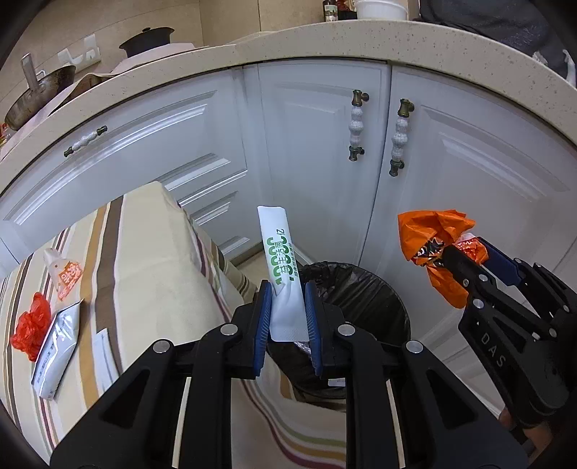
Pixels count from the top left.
Question: What distance is the spot at (x=439, y=134) from the camera at? (in inches)
Answer: 9.0 inches

Question: Which of the two, the spot at (x=333, y=180) or the spot at (x=435, y=271), is further from the camera?
Answer: the spot at (x=333, y=180)

Question: Work out how far the spot at (x=435, y=271) is from the spot at (x=269, y=381). (in inches)
Answer: 8.2 inches

